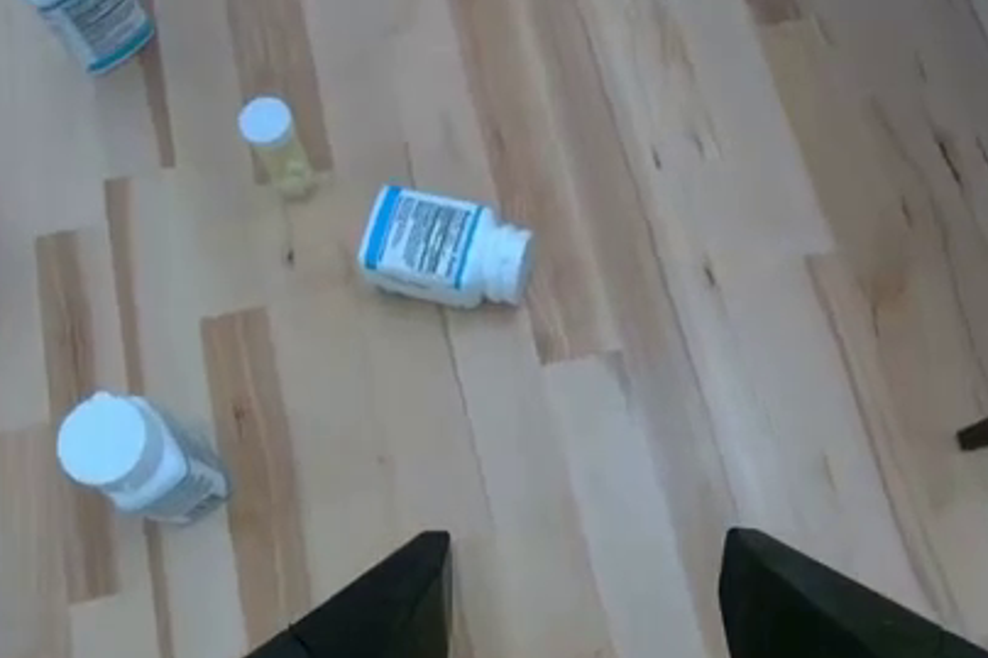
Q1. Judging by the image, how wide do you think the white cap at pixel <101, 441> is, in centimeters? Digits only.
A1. 4.1

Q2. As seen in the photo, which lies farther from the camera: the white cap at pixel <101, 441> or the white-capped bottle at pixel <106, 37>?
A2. white-capped bottle

